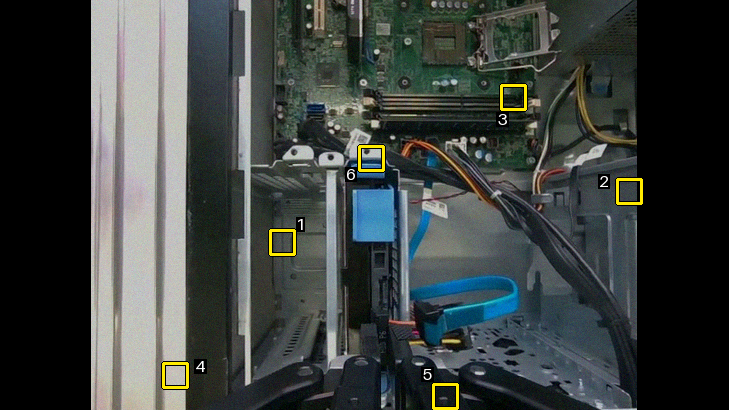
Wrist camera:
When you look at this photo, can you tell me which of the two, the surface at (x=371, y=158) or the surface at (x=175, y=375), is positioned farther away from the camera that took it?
The surface at (x=175, y=375).
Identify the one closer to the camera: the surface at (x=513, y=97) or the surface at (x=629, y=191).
The surface at (x=629, y=191).
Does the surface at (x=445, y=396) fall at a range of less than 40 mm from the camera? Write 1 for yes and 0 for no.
0
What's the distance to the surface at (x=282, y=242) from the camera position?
321 mm.
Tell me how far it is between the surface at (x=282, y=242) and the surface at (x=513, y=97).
255 mm.
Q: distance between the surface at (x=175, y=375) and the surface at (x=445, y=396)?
320 mm.
